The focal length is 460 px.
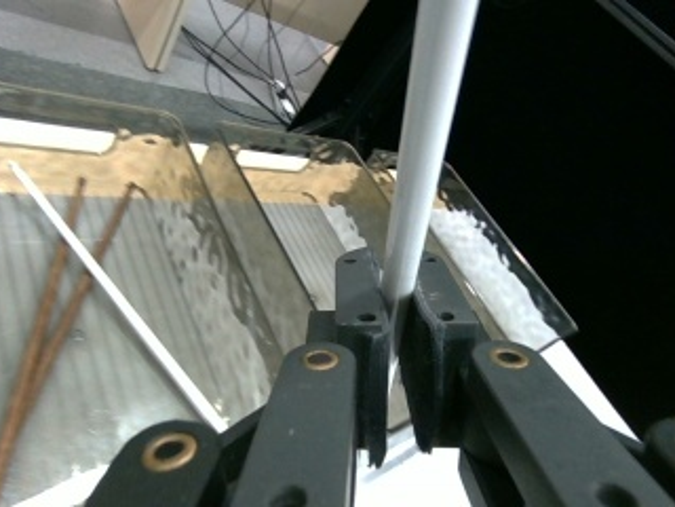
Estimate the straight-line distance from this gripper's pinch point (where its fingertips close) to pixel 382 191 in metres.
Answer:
0.338

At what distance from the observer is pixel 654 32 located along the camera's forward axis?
69.2 centimetres

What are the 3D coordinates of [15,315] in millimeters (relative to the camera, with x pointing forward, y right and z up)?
(259, -180, -35)

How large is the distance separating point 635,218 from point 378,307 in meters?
0.882

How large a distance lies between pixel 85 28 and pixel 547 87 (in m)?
1.499

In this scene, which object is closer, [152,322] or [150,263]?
[152,322]

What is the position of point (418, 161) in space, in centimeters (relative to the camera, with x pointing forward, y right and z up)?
(7.3, 1.3, 1.5)

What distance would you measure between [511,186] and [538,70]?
0.717 ft

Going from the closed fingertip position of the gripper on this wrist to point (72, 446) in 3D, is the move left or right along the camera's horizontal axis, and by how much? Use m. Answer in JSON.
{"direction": "left", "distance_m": 0.147}

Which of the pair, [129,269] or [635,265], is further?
[635,265]

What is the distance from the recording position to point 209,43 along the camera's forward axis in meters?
1.892

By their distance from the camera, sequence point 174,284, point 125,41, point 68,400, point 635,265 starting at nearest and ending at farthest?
point 68,400
point 174,284
point 635,265
point 125,41

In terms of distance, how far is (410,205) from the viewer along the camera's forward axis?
0.257 feet

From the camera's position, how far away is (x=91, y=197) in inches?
13.28

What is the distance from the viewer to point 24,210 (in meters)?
0.301

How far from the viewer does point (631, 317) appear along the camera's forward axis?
0.837 metres

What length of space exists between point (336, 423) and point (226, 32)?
2.257 meters

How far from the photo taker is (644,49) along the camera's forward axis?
0.729 m

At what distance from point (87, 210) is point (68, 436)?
160 mm

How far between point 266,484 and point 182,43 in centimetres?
204.0

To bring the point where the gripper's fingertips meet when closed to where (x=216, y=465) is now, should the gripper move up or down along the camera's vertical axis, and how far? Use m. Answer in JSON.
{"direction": "down", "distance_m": 0.017}

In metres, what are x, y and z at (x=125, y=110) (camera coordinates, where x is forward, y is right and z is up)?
(0.312, -0.143, 0.096)

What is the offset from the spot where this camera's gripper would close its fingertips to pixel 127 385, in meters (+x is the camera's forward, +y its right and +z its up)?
(0.156, -0.134, -0.069)

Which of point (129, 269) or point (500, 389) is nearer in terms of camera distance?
point (500, 389)

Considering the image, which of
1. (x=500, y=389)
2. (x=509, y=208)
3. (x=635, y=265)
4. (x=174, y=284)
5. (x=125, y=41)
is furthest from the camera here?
(x=125, y=41)

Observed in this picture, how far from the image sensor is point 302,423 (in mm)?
58

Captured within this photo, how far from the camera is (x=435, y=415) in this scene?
0.258ft
